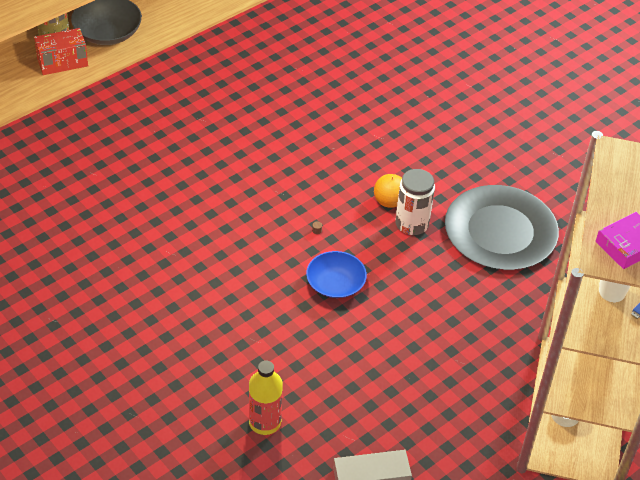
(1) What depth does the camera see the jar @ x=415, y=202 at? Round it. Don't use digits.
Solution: two hundred ninety-five centimetres
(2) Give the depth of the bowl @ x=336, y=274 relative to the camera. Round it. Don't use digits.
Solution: two hundred ninety-five centimetres
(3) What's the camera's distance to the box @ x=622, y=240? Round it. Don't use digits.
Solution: two hundred twenty centimetres
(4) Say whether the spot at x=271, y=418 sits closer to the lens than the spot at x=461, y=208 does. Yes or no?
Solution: yes
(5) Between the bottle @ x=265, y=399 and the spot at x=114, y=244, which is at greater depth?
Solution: the spot at x=114, y=244
